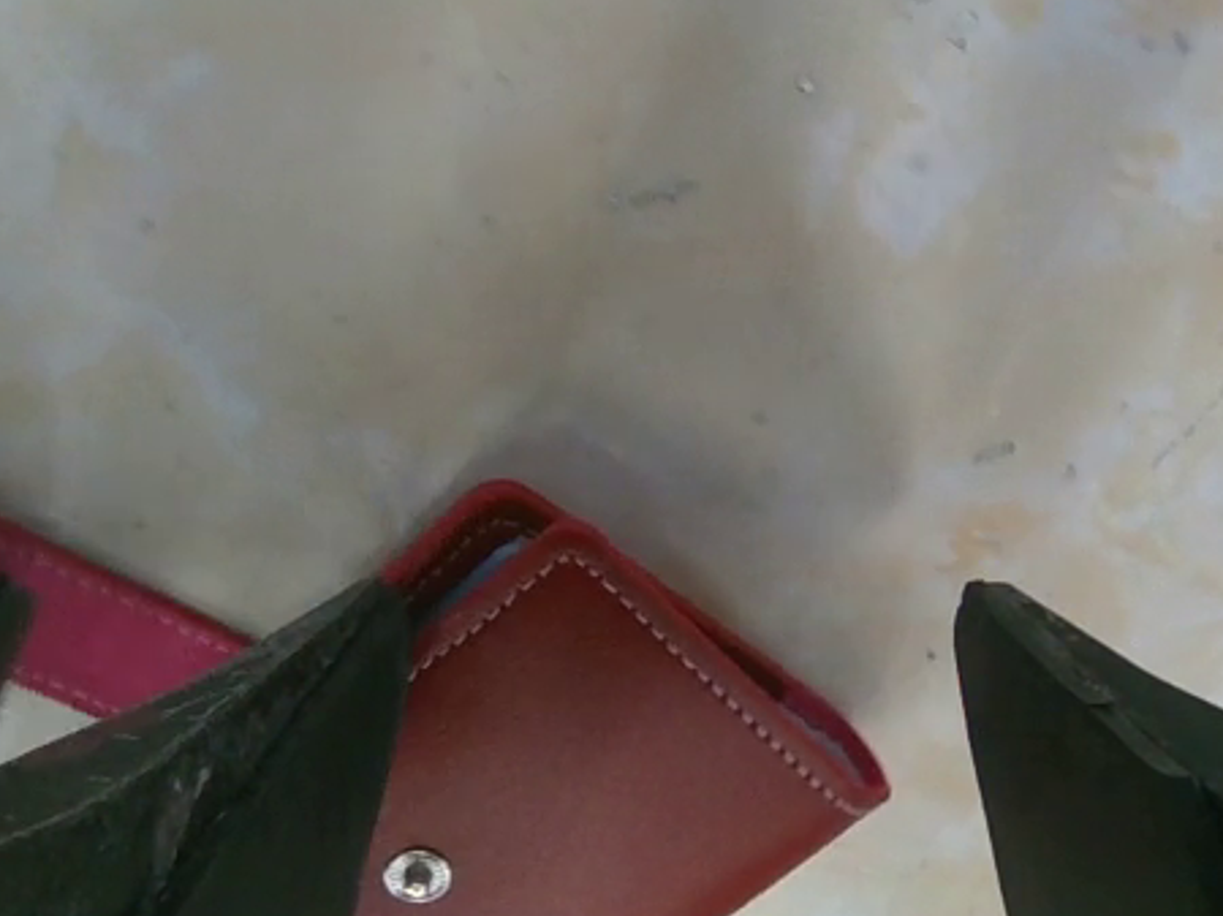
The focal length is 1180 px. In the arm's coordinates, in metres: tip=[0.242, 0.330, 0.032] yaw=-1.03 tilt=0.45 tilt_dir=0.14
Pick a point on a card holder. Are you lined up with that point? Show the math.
Card holder: at (612, 773)
Going straight down, the gripper lands at: (687, 599)
Gap right in the image ≈ -0.010 m
Gap up in the image ≈ -0.025 m
Image right, in the arm's axes = (cos(yaw), sin(yaw)) = (cos(-1.03), sin(-1.03)) = (0.515, -0.857)
Image up, in the arm's axes = (-sin(yaw), cos(yaw)) = (0.857, 0.515)
Move = gap right × image right + gap up × image up = -0.010 × (0.515, -0.857) + (-0.025) × (0.857, 0.515) = (-0.027, -0.004) m
Goal = tip + move = (0.242, 0.330) + (-0.027, -0.004) = (0.215, 0.326) m
Length of the move = √((-0.027)² + (-0.004)²) = 0.027 m
Lined up (within 0.02 m)? 0.027 ≥ 0.02, so no
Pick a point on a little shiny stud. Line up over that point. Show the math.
Little shiny stud: at (419, 873)
Going straight down, the gripper lands at: (687, 599)
Gap right in the image ≈ -0.037 m
Gap up in the image ≈ -0.041 m
Image right, in the arm's axes = (cos(yaw), sin(yaw)) = (cos(-1.03), sin(-1.03)) = (0.515, -0.857)
Image up, in the arm's axes = (-sin(yaw), cos(yaw)) = (0.857, 0.515)
Move = gap right × image right + gap up × image up = -0.037 × (0.515, -0.857) + (-0.041) × (0.857, 0.515) = (-0.054, 0.011) m
Goal = tip + move = (0.242, 0.330) + (-0.054, 0.011) = (0.188, 0.341) m
Length of the move = √((-0.054)² + 0.011²) = 0.055 m
Lined up to begin with (within 0.02 m)? 0.055 ≥ 0.02, so no
